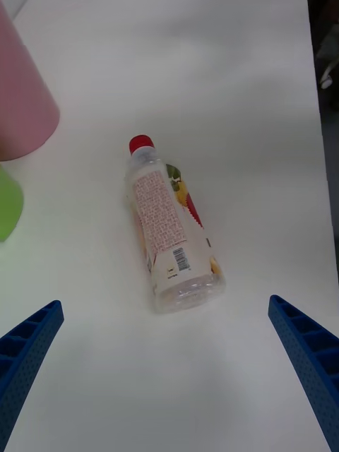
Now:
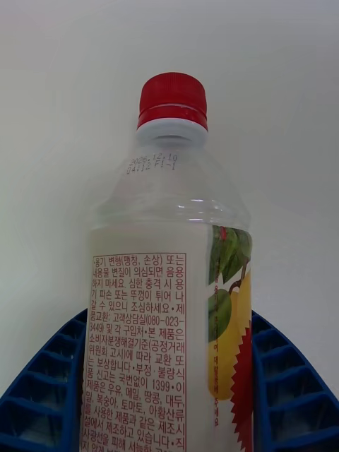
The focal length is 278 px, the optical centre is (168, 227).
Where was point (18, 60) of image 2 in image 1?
[83, 146]
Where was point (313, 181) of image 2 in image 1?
[216, 159]
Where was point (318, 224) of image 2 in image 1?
[222, 173]
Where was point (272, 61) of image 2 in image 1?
[189, 123]
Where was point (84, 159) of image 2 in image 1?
[120, 174]
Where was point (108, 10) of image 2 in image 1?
[118, 120]
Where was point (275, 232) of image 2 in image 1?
[206, 180]
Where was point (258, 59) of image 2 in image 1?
[184, 124]
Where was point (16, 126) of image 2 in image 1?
[87, 170]
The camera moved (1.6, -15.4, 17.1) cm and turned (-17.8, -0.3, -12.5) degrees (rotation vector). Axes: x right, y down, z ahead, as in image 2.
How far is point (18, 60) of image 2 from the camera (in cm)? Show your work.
Same point in image 1: (83, 146)
Lens distortion: small
Without the rotation = (83, 146) rotated by (17.8, 0.3, 12.5) degrees = (104, 19)
Disparity in x = 104 - 18 = 86 px
Pixels from centre = 104 - 168 = -64 px
Depth = (focal length * move right - pixels from centre * move ahead) / disparity = (278 * 1.6 - (-64) * 17.1) / 86 = (444.8 - (-1094.4)) / 86 = 1539.2 / 86 = 17.9 cm
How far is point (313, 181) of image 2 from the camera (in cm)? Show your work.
Same point in image 1: (216, 159)
Lens distortion: small
Without the rotation = (216, 159) rotated by (17.8, 0.3, 12.5) degrees = (250, 72)
Disparity in y = 72 - 181 = -109 px
Pixels from centre = 72 - 227 = -155 px
Depth = (focal length * move down - pixels from centre * move ahead) / disparity = (278 * (-15.4) - (-155) * 17.1) / (-109) = (-4281.2 - (-2650.5)) / (-109) = -1630.7 / (-109) = 15.0 cm
